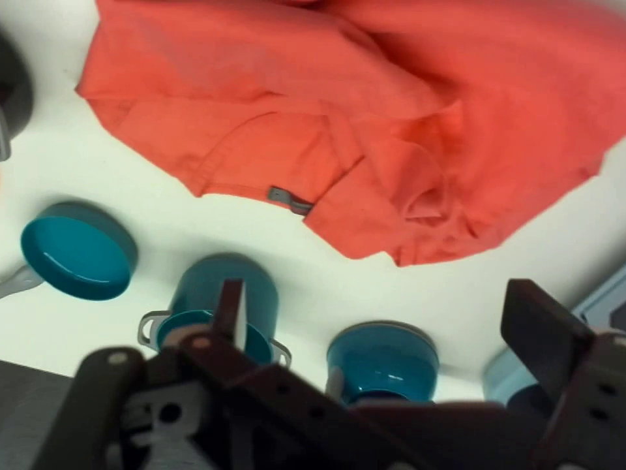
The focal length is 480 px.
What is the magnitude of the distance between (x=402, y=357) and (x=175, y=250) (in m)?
0.262

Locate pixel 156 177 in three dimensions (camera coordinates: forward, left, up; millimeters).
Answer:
(430, 144, 53)

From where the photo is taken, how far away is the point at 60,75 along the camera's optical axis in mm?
372

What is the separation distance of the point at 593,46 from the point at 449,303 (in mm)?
282

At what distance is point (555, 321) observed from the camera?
133 millimetres

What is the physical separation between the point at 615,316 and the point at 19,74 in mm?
518

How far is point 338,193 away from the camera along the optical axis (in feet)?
1.347

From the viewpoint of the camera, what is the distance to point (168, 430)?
113 millimetres

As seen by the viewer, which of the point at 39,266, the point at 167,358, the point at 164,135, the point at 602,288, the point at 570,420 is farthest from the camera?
the point at 39,266

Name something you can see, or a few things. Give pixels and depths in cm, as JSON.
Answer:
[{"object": "shirt", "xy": [353, 123], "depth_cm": 35.9}]

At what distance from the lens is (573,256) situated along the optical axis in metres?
0.455

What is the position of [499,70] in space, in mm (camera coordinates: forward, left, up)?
(323, -121, 108)

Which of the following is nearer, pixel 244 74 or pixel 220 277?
pixel 244 74

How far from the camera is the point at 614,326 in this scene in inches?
16.58

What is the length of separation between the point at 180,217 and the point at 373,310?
22.7cm

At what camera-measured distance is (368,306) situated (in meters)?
0.518

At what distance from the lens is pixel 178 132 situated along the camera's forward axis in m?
0.394
